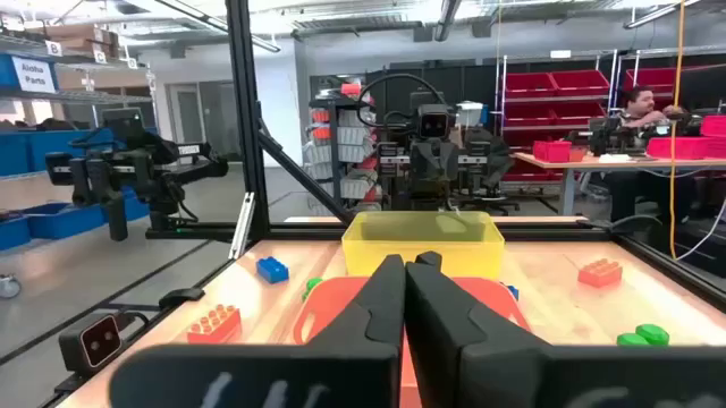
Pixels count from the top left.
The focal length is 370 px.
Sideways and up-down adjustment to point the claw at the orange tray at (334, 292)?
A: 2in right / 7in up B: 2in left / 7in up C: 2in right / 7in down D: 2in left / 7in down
D
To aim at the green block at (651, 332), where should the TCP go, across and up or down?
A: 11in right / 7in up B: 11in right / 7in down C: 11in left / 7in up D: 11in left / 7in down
B
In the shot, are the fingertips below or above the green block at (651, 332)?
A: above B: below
A
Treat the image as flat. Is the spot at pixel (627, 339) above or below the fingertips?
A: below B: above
A
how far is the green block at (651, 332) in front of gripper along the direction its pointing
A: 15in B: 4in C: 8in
C
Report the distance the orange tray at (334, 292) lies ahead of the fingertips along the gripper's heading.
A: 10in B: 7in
A
